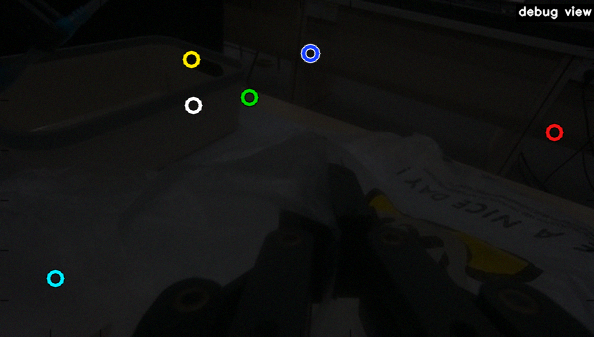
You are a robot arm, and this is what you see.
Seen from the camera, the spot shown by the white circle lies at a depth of 34.2 centimeters.
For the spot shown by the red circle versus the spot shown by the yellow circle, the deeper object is the spot shown by the red circle.
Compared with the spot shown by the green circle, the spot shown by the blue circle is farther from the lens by 115.3 centimeters.
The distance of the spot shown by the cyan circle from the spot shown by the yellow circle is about 34.1 centimeters.
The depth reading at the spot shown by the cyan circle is 22.9 centimeters.
